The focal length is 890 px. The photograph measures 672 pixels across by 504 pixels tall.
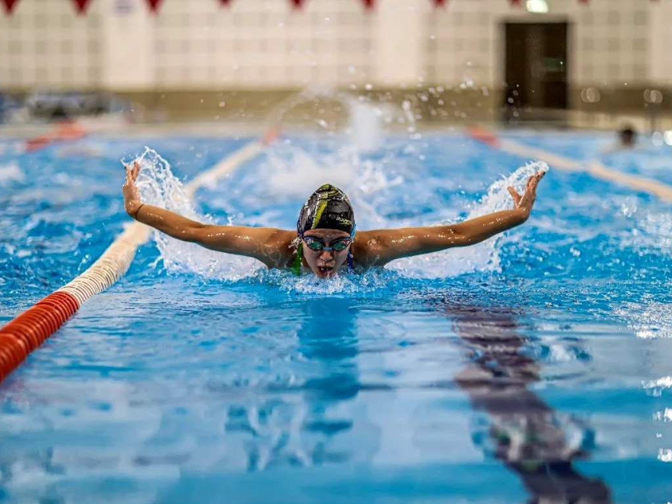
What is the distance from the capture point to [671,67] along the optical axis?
1662 cm

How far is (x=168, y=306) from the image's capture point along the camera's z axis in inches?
139

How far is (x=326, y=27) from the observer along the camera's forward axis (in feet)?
56.0

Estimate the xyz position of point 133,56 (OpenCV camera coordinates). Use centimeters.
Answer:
(-382, -370, 1684)

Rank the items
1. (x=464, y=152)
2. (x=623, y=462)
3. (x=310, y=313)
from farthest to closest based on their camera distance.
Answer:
1. (x=464, y=152)
2. (x=310, y=313)
3. (x=623, y=462)

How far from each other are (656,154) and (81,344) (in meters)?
9.07

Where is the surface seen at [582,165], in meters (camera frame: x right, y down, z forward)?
(2.61, -0.92, 9.49)

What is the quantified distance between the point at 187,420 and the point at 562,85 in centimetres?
1645

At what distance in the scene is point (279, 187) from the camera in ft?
25.8

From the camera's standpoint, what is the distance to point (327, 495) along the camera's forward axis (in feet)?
6.09

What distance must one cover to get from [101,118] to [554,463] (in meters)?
13.5

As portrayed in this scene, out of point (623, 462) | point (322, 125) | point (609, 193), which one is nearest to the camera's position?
point (623, 462)

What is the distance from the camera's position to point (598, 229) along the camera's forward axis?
5631 mm

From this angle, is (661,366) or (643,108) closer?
(661,366)

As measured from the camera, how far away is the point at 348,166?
342 inches

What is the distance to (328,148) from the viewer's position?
429 inches

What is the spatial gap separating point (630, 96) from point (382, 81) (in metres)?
4.78

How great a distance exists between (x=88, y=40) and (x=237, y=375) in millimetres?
15465

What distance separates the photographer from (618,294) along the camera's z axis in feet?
12.4

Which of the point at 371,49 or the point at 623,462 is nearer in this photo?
the point at 623,462

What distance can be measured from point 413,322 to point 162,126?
11782 millimetres

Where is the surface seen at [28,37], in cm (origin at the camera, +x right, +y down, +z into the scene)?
(-570, -398, 1653)

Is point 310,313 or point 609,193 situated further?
point 609,193
